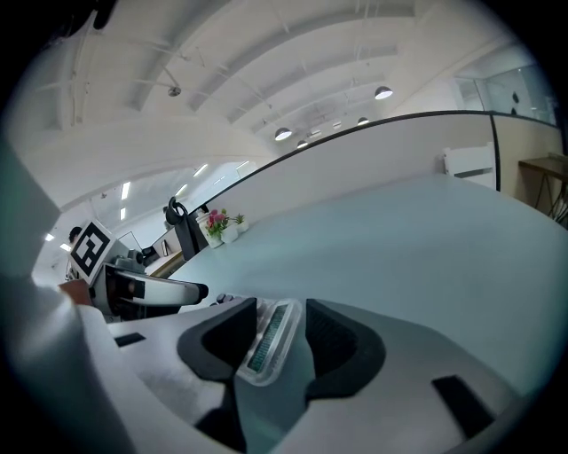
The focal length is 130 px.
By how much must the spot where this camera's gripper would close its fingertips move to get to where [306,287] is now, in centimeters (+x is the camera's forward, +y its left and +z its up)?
(9.1, -4.3, -3.5)

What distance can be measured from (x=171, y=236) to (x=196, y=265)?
1036mm

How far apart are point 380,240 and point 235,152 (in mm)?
4313

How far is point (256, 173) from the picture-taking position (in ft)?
2.04

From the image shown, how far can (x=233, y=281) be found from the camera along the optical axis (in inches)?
11.37

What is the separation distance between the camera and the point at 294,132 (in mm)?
5123

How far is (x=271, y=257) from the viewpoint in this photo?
32.3 centimetres

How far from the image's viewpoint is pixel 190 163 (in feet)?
7.52

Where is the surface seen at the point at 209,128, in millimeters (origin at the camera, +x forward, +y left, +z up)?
(2638, 1853, 2613)

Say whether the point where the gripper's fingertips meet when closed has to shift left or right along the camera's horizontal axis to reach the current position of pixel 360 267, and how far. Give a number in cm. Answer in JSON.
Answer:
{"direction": "right", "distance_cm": 12.6}

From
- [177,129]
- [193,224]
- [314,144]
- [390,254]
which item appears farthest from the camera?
[177,129]

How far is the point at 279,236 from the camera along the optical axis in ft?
1.38

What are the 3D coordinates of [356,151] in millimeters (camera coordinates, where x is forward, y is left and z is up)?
(435, -283, 310)

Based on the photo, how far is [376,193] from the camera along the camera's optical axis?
15.66 inches

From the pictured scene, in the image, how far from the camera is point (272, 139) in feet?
16.77

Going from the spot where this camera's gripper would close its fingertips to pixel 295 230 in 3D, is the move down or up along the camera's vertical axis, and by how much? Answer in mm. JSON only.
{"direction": "up", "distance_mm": 54}

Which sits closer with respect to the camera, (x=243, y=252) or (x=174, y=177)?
(x=243, y=252)

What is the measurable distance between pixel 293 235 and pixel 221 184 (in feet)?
19.58

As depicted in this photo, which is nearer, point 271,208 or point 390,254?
point 390,254

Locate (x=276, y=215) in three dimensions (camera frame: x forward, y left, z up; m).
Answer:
(0.658, 0.034, 0.076)

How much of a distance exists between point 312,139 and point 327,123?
90.7 cm

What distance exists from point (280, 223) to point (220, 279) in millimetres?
296

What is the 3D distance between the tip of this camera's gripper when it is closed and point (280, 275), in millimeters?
148

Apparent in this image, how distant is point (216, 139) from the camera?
287.2 cm

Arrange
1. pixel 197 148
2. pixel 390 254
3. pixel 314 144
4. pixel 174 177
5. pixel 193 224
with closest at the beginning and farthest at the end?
pixel 390 254, pixel 314 144, pixel 193 224, pixel 197 148, pixel 174 177

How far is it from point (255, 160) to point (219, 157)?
5.193ft
